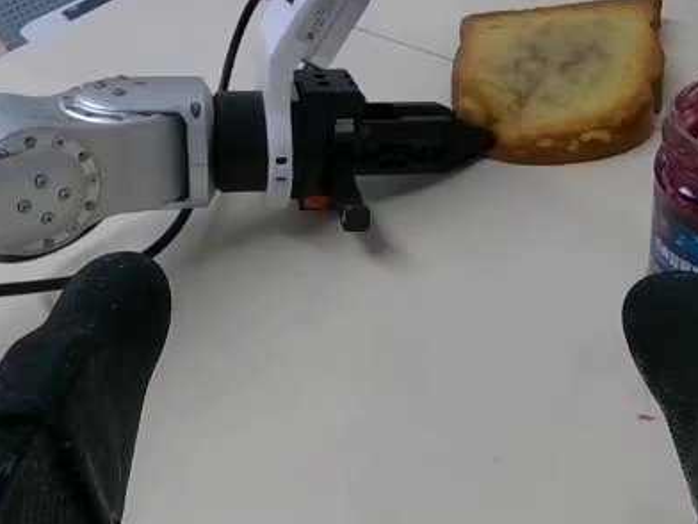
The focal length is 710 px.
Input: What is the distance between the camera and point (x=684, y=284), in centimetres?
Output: 9.5 cm
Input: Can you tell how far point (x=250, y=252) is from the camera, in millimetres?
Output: 335 mm
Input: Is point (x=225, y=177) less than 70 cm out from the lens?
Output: yes
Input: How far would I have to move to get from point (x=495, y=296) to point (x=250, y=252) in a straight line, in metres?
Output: 0.119 m
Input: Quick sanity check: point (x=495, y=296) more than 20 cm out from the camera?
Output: yes
